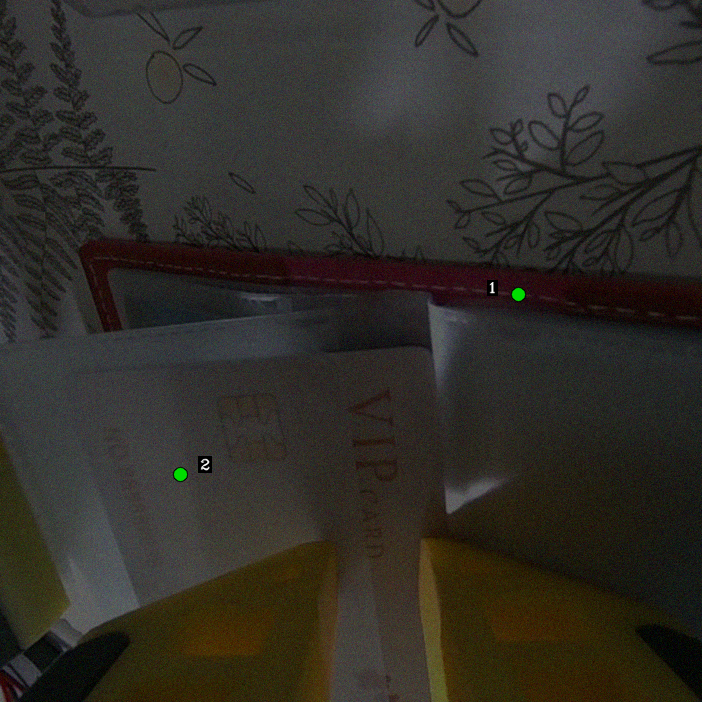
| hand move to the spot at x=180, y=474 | 0.033 m to the left, 0.014 m up and 0.007 m forward |
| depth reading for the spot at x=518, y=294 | 0.071 m |
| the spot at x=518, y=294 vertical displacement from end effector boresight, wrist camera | 0.048 m up |
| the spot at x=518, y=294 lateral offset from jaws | 0.017 m to the right |
